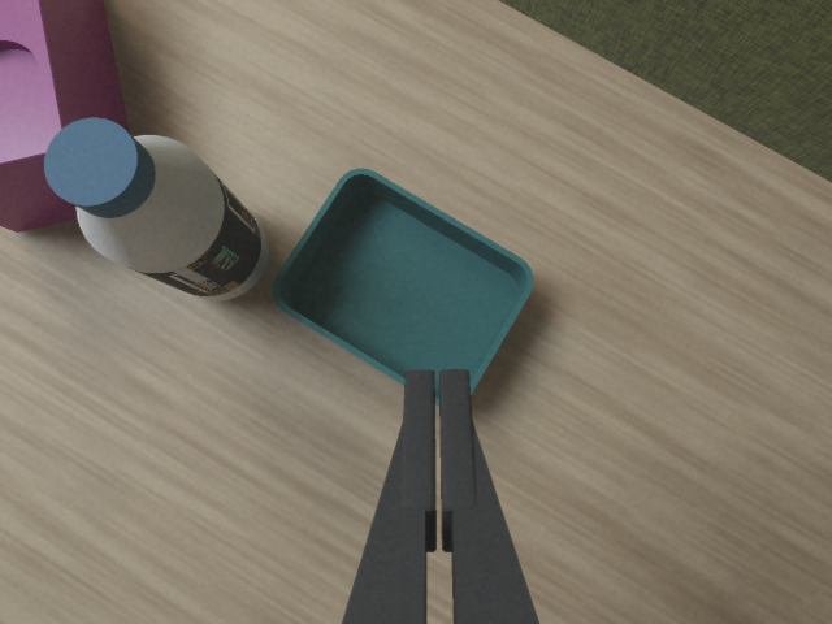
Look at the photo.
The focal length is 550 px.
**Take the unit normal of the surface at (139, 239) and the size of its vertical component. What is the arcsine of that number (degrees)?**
30

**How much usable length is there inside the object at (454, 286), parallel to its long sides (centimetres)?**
10.4

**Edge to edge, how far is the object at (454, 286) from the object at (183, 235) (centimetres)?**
1.6

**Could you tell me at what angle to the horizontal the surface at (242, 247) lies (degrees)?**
90

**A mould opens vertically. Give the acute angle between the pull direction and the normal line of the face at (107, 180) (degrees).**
0

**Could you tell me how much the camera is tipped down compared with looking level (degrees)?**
82

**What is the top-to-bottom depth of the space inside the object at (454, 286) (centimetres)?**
2.6

